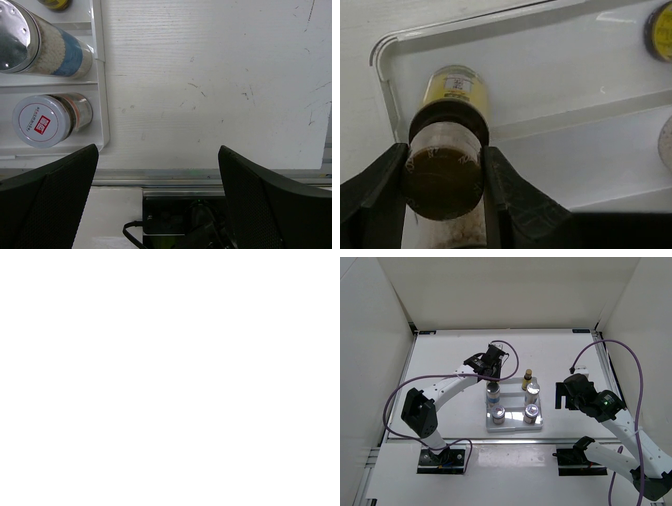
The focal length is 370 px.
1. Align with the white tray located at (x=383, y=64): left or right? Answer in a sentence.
With respect to the fingers, the white tray located at (x=383, y=64) is located on the left.
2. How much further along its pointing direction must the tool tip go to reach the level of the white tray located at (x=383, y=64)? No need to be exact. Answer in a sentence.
The approach depth from the fingertips to the white tray located at (x=383, y=64) is about 4 in.
